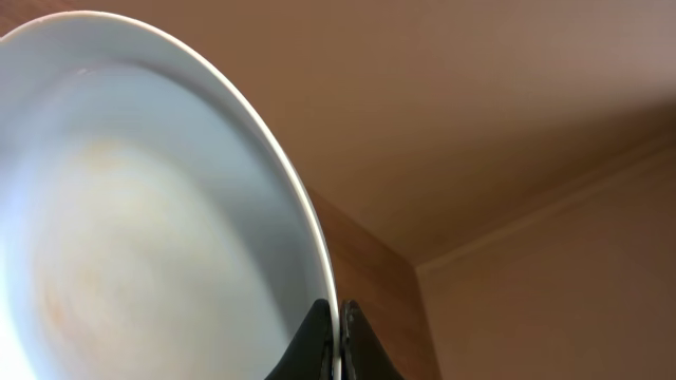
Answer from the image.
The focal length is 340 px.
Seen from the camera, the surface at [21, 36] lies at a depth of 10.1 centimetres.
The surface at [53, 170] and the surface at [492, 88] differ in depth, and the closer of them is the surface at [53, 170].
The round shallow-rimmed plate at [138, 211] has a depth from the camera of 11.1 centimetres.
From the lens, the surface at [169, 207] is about 10.8 centimetres away.
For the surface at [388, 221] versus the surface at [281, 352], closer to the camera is the surface at [281, 352].
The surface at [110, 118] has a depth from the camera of 10.8 centimetres.
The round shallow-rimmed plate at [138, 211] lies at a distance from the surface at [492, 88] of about 60.2 centimetres.
